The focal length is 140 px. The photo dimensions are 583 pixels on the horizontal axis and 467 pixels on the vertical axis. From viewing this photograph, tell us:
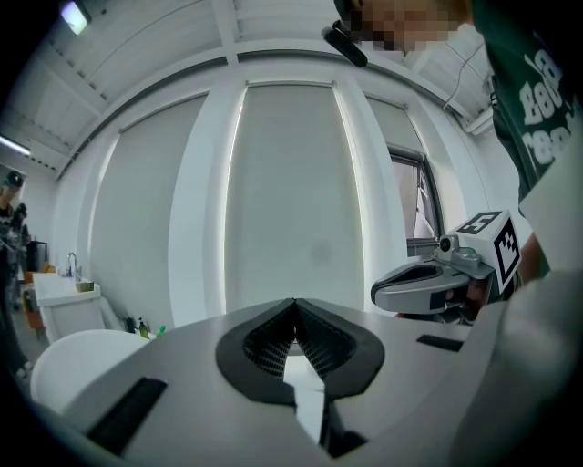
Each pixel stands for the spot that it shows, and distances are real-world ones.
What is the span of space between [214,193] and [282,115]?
0.766 metres

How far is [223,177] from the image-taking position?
69.3 centimetres

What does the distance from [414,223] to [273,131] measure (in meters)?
1.445

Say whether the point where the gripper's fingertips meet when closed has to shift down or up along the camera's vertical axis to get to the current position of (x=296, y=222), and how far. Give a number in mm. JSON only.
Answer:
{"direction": "up", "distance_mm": 115}

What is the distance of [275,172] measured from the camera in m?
0.756

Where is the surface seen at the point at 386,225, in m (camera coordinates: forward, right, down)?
(0.566, 0.441, -0.037)

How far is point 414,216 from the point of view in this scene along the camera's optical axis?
1.066 m

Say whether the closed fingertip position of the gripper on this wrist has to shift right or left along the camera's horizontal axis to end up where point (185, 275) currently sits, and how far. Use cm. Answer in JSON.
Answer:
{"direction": "left", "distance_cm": 48.3}

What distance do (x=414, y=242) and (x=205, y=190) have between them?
137.2cm

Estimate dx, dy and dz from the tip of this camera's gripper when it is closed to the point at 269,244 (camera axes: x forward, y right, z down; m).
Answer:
(0.595, -0.127, 0.006)

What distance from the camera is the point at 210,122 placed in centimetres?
61.6

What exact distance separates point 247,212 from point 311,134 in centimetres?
67.0

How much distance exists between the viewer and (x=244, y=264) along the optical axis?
687 millimetres

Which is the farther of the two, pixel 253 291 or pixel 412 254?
pixel 412 254

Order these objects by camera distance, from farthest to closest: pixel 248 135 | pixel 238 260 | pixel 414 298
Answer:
pixel 248 135 → pixel 238 260 → pixel 414 298

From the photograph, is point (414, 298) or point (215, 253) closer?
point (414, 298)

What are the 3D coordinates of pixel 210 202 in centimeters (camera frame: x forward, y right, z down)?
(59.1, -38.7, -14.6)

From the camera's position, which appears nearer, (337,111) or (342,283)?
(342,283)

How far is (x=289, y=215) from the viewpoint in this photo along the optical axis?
728 millimetres

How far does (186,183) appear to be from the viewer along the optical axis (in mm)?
561

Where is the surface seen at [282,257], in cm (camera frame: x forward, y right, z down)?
(70.0, -4.8, 12.5)

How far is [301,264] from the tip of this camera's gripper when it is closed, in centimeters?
60.2

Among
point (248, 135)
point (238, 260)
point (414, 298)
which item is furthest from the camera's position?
point (248, 135)

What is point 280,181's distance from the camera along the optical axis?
2.463ft

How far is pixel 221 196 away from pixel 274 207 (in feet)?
0.974

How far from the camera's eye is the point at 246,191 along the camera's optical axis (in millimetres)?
736

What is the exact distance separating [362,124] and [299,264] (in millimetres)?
919
